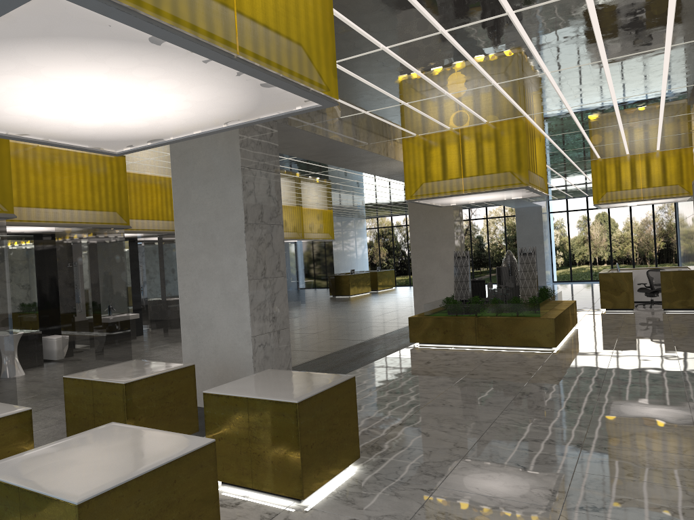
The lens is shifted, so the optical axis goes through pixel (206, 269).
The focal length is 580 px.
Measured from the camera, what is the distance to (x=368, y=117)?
13.5 meters

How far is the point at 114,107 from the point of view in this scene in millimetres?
5298

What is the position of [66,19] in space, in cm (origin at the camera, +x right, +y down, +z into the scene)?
(-81, -147, 340)

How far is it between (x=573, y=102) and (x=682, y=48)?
335 centimetres

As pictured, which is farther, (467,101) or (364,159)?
(364,159)

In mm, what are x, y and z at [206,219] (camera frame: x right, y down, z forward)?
(2, -918, 10656)

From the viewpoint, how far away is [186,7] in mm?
3749

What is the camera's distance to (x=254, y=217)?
10.4 metres

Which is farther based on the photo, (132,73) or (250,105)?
(250,105)

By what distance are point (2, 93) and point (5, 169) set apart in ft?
24.3

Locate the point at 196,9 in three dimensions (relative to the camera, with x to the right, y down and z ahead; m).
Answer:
(-0.06, -1.72, 3.84)

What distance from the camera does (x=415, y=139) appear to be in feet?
52.5

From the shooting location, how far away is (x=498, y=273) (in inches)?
727

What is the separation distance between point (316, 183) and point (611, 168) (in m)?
11.2

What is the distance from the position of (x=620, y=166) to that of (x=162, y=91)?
23.7 metres

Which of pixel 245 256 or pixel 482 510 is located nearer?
pixel 482 510

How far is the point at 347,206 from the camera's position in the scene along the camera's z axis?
36443mm

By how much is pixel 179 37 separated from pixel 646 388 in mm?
11015

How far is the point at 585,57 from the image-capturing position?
10.1m

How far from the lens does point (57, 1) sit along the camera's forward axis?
3.17 meters

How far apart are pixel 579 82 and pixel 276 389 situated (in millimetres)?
9756

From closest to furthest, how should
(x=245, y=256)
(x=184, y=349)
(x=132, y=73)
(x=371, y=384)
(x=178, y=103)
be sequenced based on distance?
1. (x=132, y=73)
2. (x=178, y=103)
3. (x=245, y=256)
4. (x=184, y=349)
5. (x=371, y=384)

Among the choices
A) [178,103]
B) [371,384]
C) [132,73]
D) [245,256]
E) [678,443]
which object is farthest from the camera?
[371,384]
